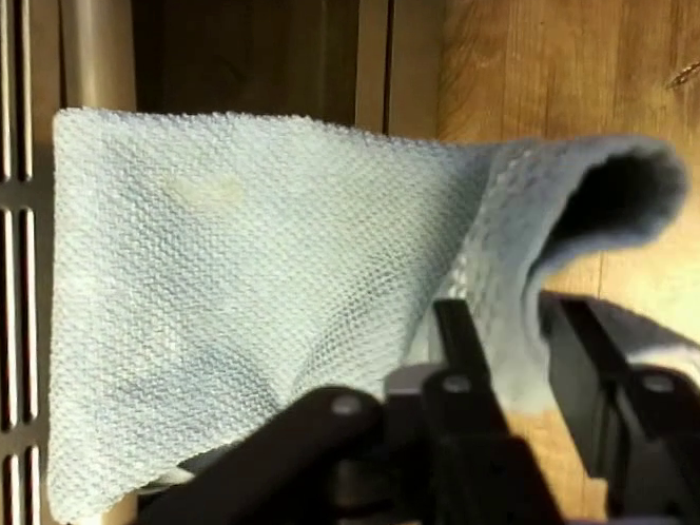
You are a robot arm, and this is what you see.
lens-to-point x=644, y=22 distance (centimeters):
101.7
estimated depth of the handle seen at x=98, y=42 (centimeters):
38.0
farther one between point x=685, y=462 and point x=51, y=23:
point x=51, y=23
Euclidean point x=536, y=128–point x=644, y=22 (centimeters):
19.3
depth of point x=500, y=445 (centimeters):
10.0
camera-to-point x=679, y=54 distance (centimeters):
100.7
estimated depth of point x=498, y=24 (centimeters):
108.7
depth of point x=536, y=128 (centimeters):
108.8
